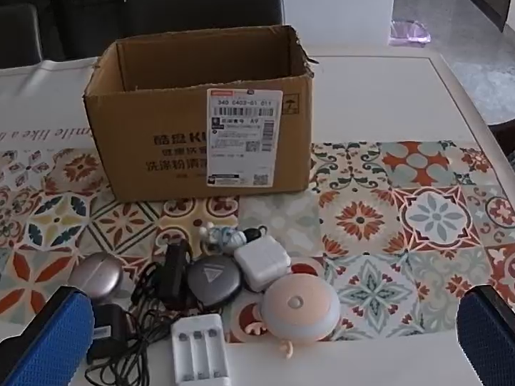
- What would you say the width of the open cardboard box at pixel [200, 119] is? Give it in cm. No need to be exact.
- 23 cm
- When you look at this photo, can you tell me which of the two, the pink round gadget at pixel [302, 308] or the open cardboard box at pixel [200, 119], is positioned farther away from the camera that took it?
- the open cardboard box
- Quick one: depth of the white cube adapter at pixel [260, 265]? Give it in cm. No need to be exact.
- 41 cm
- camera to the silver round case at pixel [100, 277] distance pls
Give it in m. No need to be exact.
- 0.40 m
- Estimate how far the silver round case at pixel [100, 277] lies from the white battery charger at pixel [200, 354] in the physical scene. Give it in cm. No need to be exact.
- 13 cm
